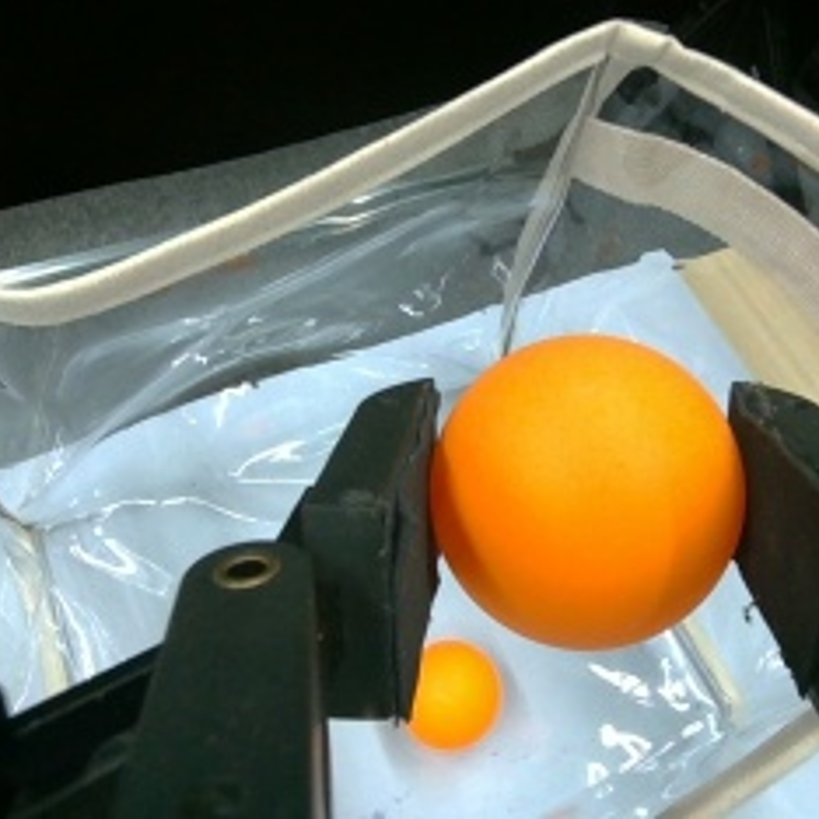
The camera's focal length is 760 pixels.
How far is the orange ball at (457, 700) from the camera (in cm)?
27.8
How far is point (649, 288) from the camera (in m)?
0.441
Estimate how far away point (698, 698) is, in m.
0.326
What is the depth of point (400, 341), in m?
0.392
